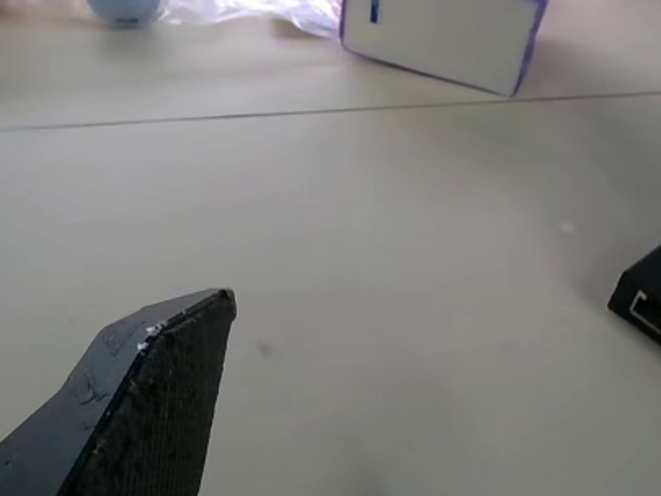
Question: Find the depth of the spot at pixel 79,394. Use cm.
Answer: 7cm

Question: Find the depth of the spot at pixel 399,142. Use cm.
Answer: 25cm

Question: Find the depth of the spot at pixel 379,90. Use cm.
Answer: 28cm

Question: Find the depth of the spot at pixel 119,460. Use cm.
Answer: 7cm

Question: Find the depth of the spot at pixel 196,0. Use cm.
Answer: 30cm

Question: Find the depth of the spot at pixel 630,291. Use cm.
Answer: 19cm

